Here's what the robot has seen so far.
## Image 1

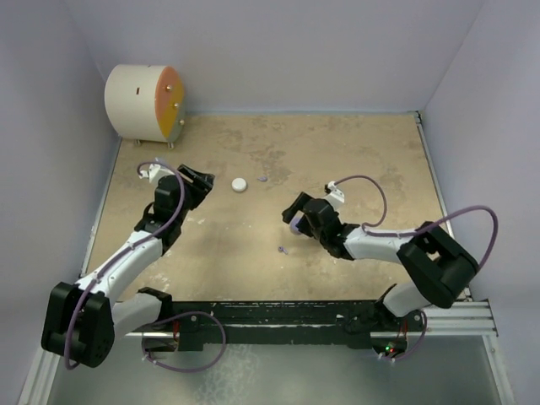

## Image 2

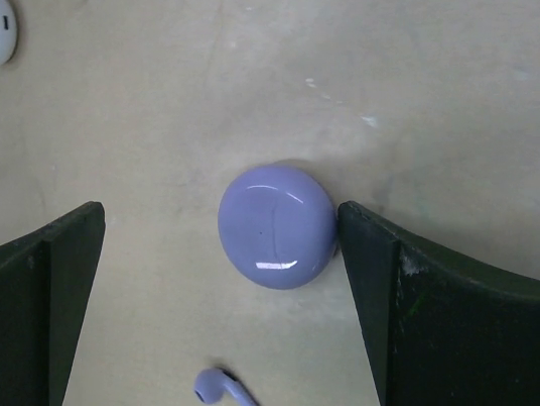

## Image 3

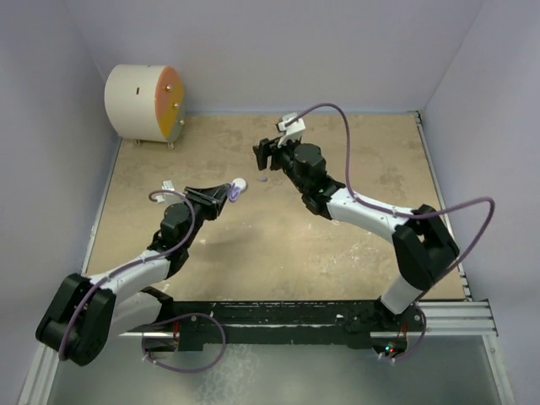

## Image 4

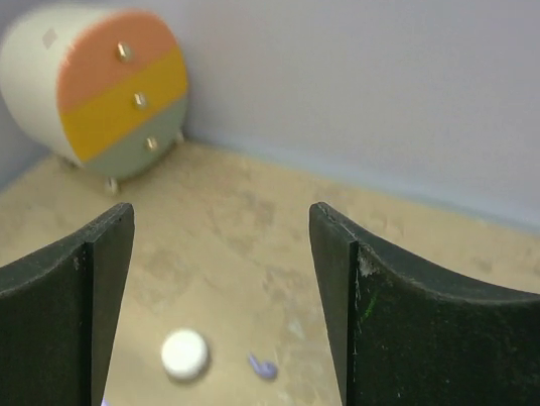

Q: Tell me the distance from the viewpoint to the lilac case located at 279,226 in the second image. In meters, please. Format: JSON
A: {"answer_m": 0.148}
